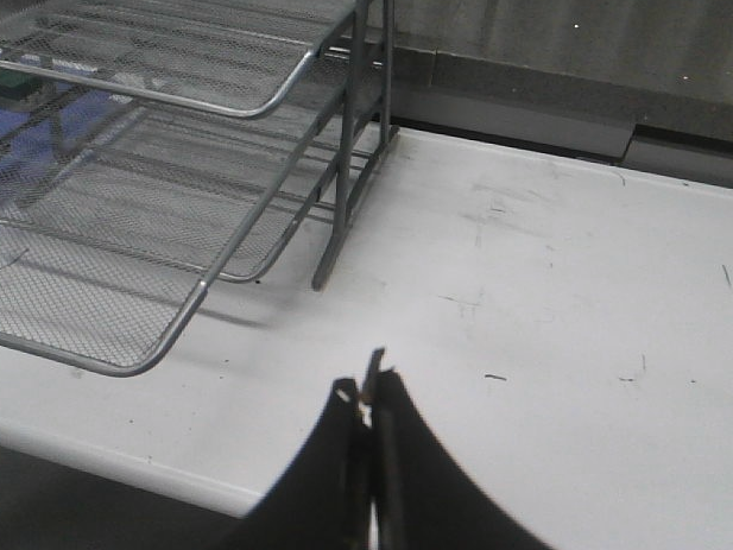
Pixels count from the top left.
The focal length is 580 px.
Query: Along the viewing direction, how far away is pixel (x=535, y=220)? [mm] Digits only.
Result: 577
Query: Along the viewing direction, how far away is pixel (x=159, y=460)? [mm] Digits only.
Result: 356
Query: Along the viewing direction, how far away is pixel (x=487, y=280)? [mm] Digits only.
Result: 506
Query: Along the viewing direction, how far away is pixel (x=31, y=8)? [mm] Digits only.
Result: 462
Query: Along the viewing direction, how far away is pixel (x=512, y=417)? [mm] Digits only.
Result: 402
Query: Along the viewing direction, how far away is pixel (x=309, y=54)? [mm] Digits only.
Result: 365
